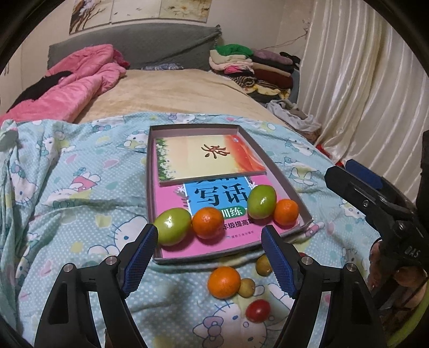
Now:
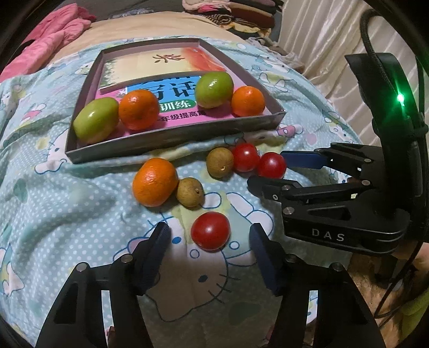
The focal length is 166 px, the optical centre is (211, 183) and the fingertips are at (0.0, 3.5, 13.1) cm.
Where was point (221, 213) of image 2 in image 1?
[265, 300]
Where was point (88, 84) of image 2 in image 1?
[151, 177]
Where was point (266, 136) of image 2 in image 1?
[297, 239]
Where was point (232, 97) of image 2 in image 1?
[275, 208]
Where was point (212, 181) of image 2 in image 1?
[259, 277]
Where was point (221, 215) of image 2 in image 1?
[265, 301]
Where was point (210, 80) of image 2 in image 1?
[260, 198]
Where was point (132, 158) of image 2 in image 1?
[206, 264]
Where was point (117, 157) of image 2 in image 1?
[194, 263]
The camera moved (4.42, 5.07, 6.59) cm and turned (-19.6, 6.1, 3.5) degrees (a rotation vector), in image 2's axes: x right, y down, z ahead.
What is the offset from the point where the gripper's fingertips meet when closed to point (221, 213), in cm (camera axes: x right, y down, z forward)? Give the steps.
Match in image 1: (265, 300)
Lens distortion: too large to triangulate
Depth by eye ≈ 12.7 cm
Right of the camera = (x − centre x) × depth ÷ focal length = (221 − 211) × 12.7 ÷ 166 = 0.8 cm
Down from the camera = (y − centre y) × depth ÷ focal length = (213 − 183) × 12.7 ÷ 166 = 2.3 cm
Offset = (right, down, depth) − fingertips = (0.8, 2.3, 12.7) − (0.0, 3.5, 13.1) = (0.8, -1.2, -0.4) cm
Is that point where the fingertips would close? maybe
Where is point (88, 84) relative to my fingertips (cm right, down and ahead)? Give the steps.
Match in image 1: (151, 177)
Lens distortion: too large to triangulate
Depth by eye ≈ 15.0 cm
Right of the camera ≈ -16.9 cm
Down from the camera ≈ -13.6 cm
Offset = (right, down, depth) − fingertips = (-16.9, -13.6, 15.0) − (0.0, 3.5, 13.1) = (-16.9, -17.1, 1.9) cm
Is that point where the fingertips would close? no
